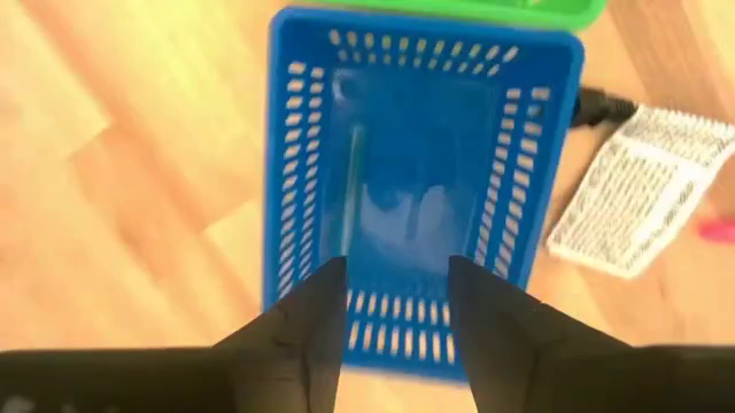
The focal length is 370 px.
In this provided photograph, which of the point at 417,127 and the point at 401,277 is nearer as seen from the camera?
the point at 417,127

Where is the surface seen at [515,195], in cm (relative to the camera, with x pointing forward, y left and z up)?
(16.6, -6.8, 0.6)

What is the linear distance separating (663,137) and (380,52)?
0.478 ft

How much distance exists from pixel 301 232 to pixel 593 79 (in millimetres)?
165

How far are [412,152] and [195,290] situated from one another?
0.538ft

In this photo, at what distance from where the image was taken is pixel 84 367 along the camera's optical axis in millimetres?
34

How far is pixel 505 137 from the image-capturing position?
0.593 feet

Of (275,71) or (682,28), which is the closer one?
(275,71)

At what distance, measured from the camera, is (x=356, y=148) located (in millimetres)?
201

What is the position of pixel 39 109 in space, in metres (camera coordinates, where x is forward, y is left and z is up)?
(0.215, 0.190, 0.058)

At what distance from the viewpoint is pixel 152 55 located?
0.200 m

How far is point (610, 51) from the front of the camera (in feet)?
0.586

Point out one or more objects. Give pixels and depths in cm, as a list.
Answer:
- blue bin (419, 185): 20.5 cm
- thin blue marker (350, 189): 20.9 cm
- white patterned sheet (637, 189): 19.2 cm

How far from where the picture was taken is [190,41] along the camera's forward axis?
0.196 metres

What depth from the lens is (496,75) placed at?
0.581 feet

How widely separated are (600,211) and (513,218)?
0.225ft

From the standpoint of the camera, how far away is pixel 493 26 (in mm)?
129
